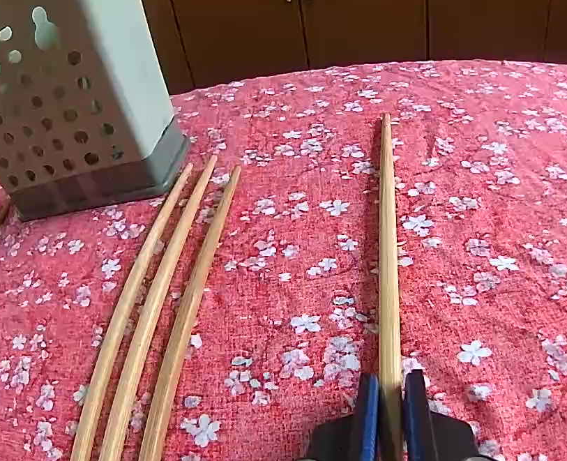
* **point (97, 10) distance to camera:** 16.3 cm
* **camera-to-point (246, 245) distance:** 18.4 cm
* **true distance point (432, 312) to point (246, 245):** 8.3 cm
* **point (552, 71) depth estimate:** 26.6 cm
* **point (303, 436) distance from viewpoint:** 11.7 cm
* **depth of point (432, 312):** 13.8 cm
* **estimated depth of point (429, 259):** 15.6 cm
